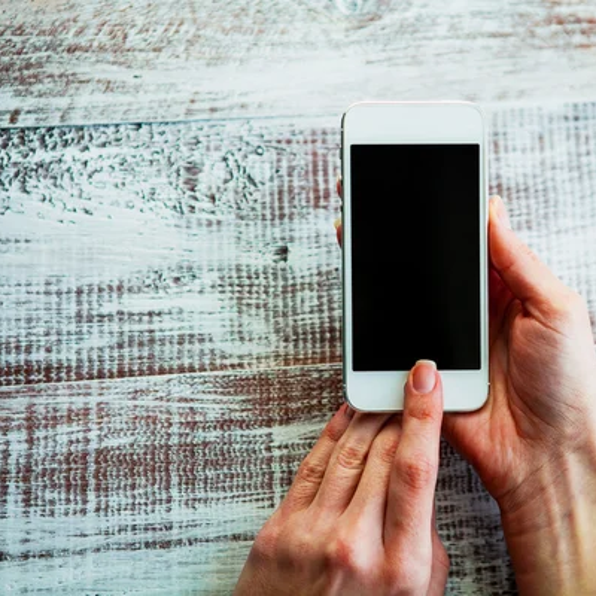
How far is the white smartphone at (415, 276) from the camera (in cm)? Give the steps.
Edge pixels: (399, 100), (401, 410)
Real size across the view ~ 12.3 cm
Size in the image = sqrt((401 - 399)**2 + (410 - 100)**2) = 310 px
Focal length ~ 1260 px
Depth = focal length * real size / size in the image = 1260 * 12.3 / 310 = 50.0 cm
